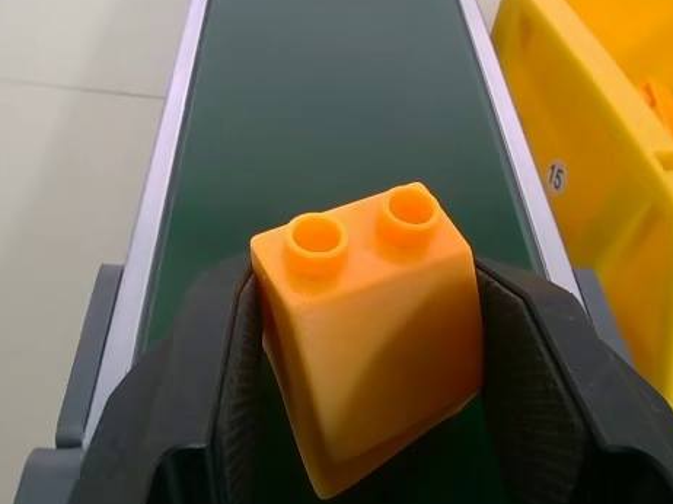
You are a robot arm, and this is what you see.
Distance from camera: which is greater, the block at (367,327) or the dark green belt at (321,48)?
dark green belt
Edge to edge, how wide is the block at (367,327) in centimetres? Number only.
3.5
